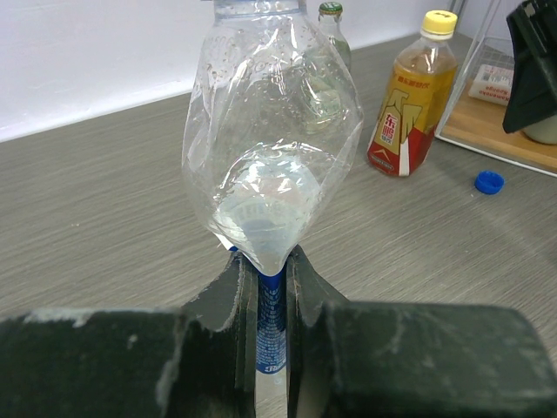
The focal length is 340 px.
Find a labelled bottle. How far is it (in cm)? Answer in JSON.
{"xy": [424, 70], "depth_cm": 34.5}
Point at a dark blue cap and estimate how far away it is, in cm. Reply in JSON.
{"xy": [488, 182], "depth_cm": 42.5}
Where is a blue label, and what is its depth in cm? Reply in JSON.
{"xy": [271, 305], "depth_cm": 12.0}
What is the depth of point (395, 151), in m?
0.413
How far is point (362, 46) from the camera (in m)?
0.732
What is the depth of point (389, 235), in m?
0.380
